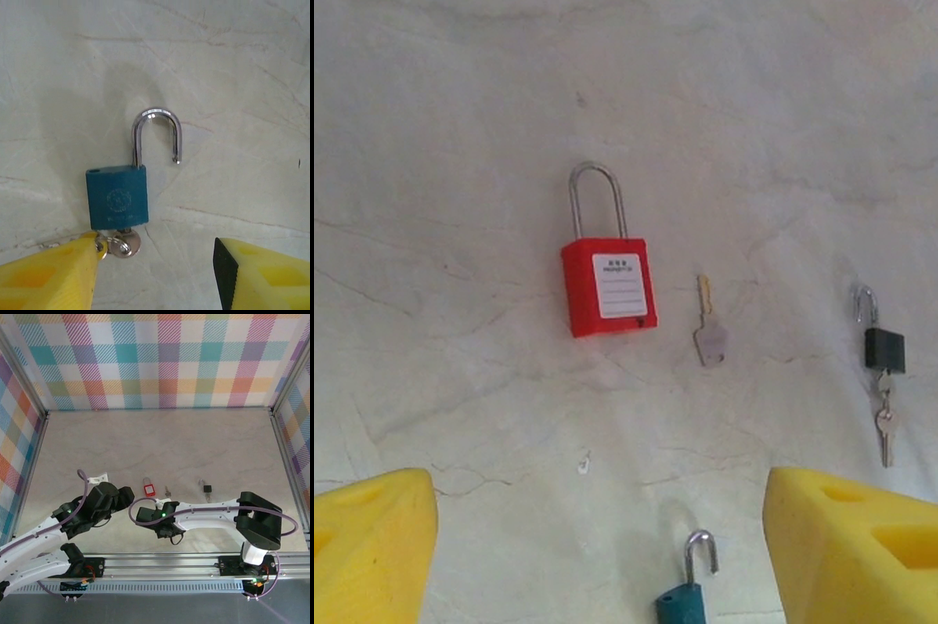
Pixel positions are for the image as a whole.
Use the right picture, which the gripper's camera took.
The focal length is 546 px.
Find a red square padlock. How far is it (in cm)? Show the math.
Position in the image: (607, 288)
Edges: (562, 252), (643, 241)
Size in pixels = √((643 - 562)² + (252 - 241)²) = 82 px
Physical size ≈ 4.0 cm
Depth = focal length × physical size / size in pixels = 546 × 4.0 / 82 = 26.6 cm
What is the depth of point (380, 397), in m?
0.212
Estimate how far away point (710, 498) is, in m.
0.290
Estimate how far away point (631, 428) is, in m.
0.271
